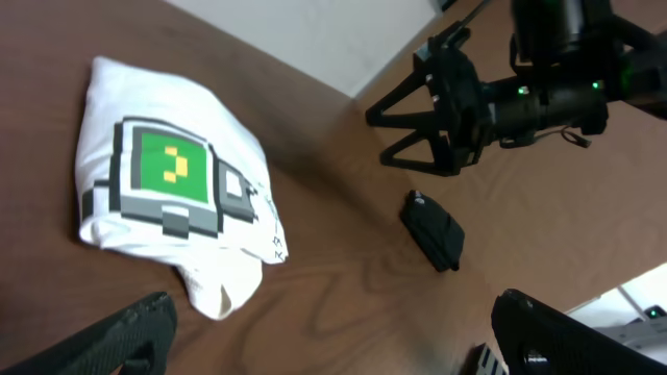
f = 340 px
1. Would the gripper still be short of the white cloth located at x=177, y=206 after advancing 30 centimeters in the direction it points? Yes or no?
No
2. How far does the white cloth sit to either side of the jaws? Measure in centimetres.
Left: 11.6 centimeters
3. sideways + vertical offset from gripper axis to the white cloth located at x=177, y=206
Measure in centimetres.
Left: 11.6 centimeters / down: 5.0 centimeters
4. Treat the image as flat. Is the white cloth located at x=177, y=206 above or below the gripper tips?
Above
